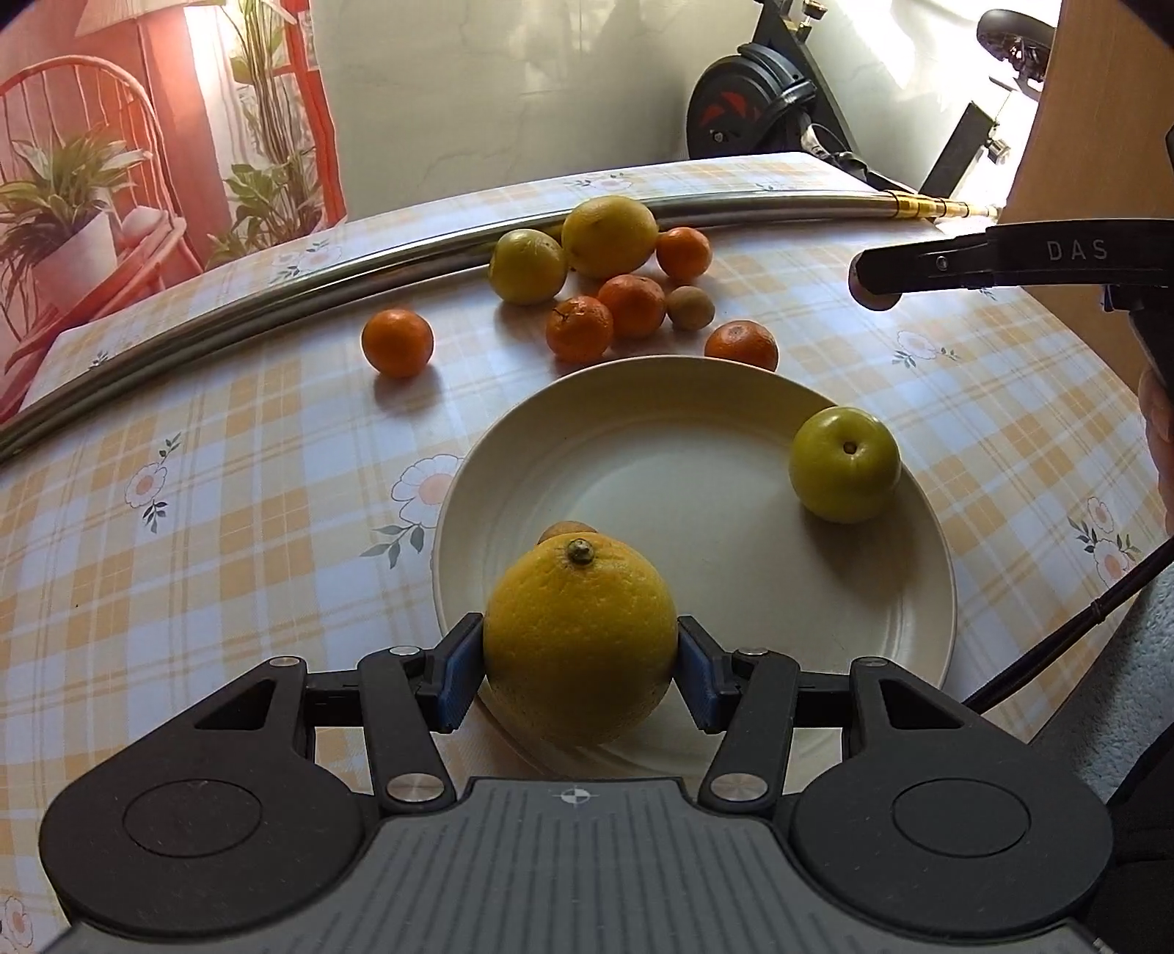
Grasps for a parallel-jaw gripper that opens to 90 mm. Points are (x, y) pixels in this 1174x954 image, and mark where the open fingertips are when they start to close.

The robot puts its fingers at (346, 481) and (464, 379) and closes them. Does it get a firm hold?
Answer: No

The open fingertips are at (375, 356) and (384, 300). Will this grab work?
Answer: No

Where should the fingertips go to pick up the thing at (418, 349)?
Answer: [[349, 401], [456, 323]]

